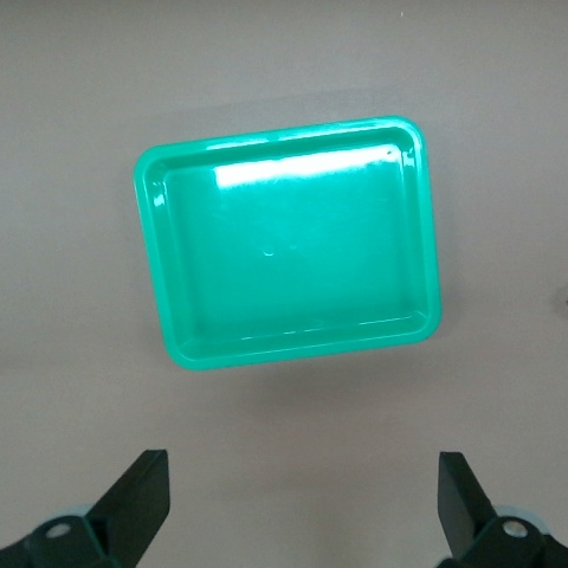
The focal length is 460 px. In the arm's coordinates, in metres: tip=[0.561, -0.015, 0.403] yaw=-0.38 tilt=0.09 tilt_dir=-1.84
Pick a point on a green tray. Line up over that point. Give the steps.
Green tray: at (289, 243)
Where the gripper would land: (322, 281)
Gap right in the image: about -0.038 m
Gap up in the image: about 0.047 m
Image right, in the arm's axes = (cos(yaw), sin(yaw)) = (cos(-0.38), sin(-0.38)) = (0.929, -0.371)
Image up, in the arm's axes = (-sin(yaw), cos(yaw)) = (0.371, 0.929)
Move = gap right * image right + gap up * image up = -0.038 * (0.929, -0.371) + 0.047 * (0.371, 0.929) = (-0.018, 0.058) m
Target = tip + move = (0.561, -0.015) + (-0.018, 0.058) = (0.543, 0.043) m
Distance to move = sqrt((-0.018)^2 + 0.058^2) = 0.061 m
Lined up before moving (within 0.02 m)? 0.061 >= 0.02, so no
